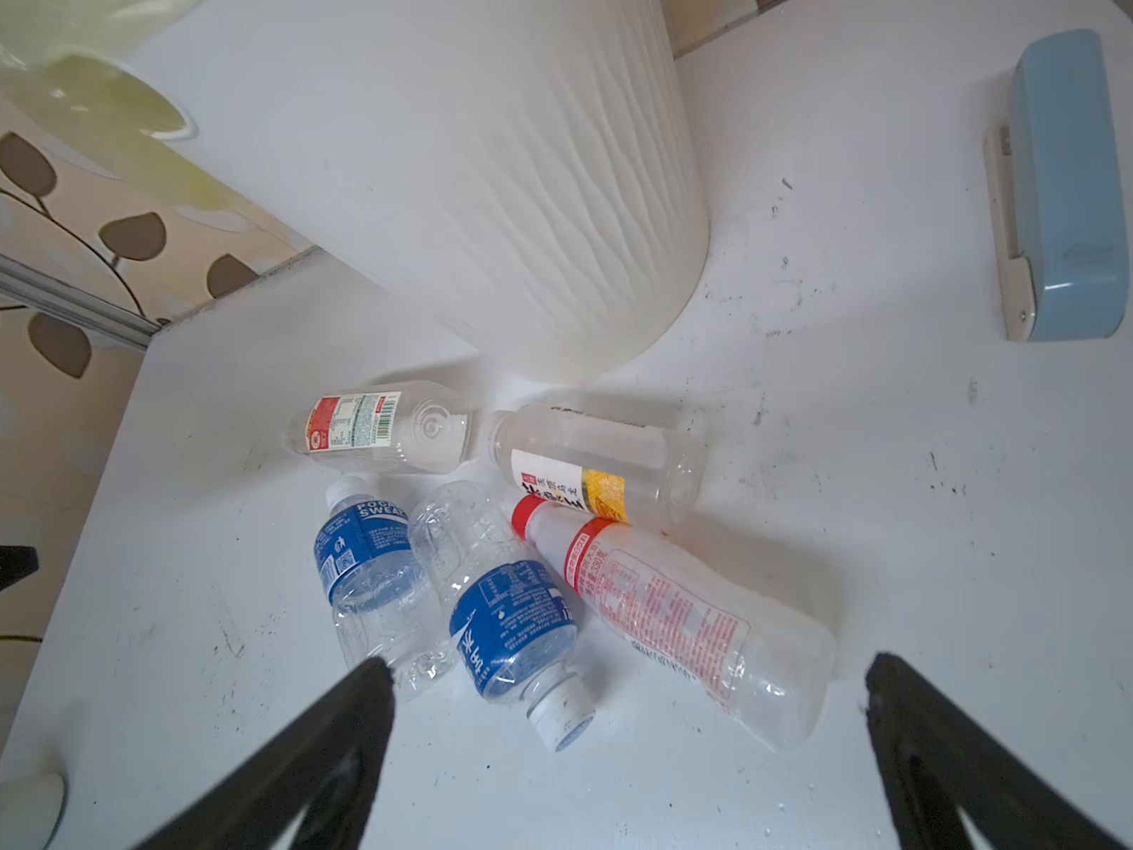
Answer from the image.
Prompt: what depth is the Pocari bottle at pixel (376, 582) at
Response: It's roughly 31.4cm from the lens.

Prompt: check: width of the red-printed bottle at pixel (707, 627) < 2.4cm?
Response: Nope.

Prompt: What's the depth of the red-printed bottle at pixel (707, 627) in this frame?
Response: Somewhere near 22.0cm.

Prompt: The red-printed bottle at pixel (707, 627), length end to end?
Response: I'd put the red-printed bottle at pixel (707, 627) at 18.6cm.

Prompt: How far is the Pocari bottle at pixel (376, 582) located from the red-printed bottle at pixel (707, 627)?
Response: Around 22.4cm, point to point.

